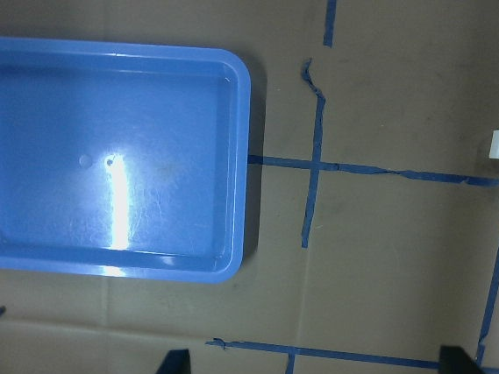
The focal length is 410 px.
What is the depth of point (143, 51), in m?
0.436
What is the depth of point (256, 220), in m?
0.496
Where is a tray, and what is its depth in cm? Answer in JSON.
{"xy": [124, 136], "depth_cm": 48.2}
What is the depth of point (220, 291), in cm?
51.4
